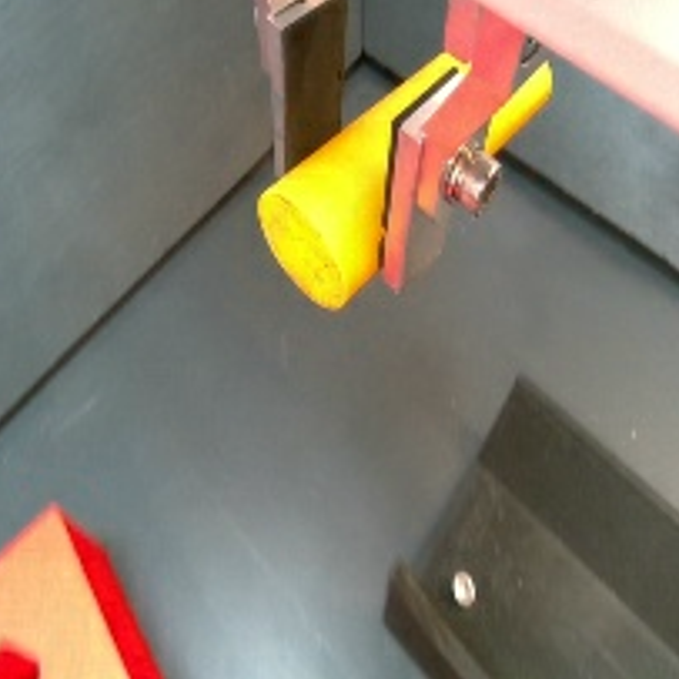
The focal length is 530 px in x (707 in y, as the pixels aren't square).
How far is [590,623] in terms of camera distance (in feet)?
0.794

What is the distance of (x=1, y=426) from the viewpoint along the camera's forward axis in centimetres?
29.5

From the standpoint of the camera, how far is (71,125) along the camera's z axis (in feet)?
0.964

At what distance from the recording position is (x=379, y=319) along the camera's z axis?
0.315 m

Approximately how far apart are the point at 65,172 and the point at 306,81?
8.41 inches

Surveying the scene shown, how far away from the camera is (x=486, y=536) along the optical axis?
0.847ft

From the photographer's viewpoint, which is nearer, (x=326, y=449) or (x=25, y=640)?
(x=25, y=640)

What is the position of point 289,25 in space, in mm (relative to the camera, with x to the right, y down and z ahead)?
(-13, -60, 131)

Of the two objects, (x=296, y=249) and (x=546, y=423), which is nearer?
(x=296, y=249)

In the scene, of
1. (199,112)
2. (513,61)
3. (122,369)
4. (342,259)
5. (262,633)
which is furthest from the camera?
(199,112)

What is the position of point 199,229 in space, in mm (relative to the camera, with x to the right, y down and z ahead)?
(-94, -56, 347)

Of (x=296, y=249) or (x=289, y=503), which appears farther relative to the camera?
(x=289, y=503)

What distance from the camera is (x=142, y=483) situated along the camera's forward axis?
28.1cm

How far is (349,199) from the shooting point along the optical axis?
14.2 cm

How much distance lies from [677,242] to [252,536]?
272 mm

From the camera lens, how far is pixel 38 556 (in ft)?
0.714

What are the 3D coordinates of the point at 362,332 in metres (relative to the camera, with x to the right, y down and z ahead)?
(0.014, -0.003, 0.312)

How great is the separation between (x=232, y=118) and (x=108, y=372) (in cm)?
14.7

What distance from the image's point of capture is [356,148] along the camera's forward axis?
149 mm

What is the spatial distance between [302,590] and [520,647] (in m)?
0.101

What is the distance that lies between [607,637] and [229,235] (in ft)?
0.871

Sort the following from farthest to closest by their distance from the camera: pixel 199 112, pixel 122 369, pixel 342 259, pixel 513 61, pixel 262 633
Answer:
pixel 199 112 > pixel 122 369 > pixel 262 633 > pixel 342 259 > pixel 513 61

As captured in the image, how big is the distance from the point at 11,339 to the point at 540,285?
0.310 metres
